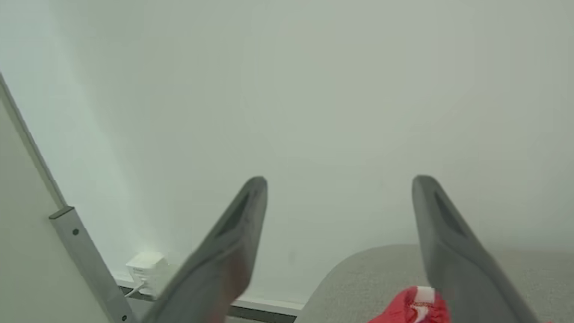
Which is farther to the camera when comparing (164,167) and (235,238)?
(164,167)

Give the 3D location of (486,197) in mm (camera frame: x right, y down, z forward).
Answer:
(279, 49, 468)

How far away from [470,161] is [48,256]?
29.30 inches

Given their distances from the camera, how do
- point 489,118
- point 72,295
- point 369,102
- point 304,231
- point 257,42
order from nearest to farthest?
point 489,118
point 369,102
point 257,42
point 304,231
point 72,295

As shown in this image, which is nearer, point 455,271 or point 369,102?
point 455,271

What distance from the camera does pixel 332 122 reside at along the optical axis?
0.548 meters

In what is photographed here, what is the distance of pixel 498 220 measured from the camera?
0.470m

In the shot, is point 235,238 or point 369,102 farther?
point 369,102

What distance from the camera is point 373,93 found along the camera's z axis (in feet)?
1.646

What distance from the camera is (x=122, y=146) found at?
0.806 meters

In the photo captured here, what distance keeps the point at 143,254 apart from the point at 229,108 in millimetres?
495

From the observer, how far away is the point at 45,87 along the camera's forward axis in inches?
30.61

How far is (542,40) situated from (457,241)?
425 millimetres

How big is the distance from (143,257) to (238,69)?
562 mm

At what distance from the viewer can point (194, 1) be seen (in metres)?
0.596

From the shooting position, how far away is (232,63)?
60.0cm

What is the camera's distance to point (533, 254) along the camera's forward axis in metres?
0.350

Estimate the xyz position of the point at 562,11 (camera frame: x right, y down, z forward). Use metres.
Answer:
(0.304, -0.168, 0.362)

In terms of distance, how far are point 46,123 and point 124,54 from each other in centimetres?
22.8

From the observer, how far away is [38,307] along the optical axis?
678 millimetres

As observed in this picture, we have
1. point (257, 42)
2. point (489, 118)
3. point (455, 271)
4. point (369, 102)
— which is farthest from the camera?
point (257, 42)

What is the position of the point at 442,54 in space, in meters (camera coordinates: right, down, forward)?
(0.197, -0.137, 0.440)

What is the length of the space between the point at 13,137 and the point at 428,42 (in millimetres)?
693
